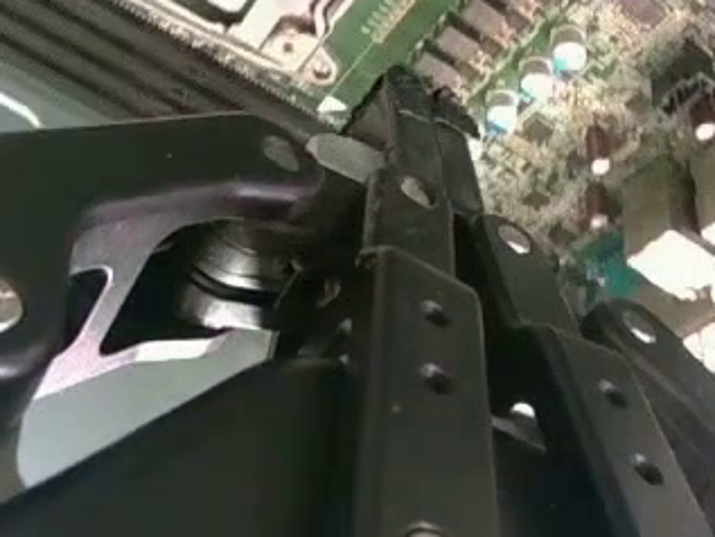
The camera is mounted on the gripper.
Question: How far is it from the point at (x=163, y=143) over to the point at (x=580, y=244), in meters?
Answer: about 0.200 m

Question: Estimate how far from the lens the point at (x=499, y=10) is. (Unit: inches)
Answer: about 8.3 in

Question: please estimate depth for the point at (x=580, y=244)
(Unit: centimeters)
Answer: about 27.7 cm

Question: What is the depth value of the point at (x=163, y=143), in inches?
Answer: about 3.9 in

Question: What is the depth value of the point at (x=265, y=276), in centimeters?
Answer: about 11.1 cm

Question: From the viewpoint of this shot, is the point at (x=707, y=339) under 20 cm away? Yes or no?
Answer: no

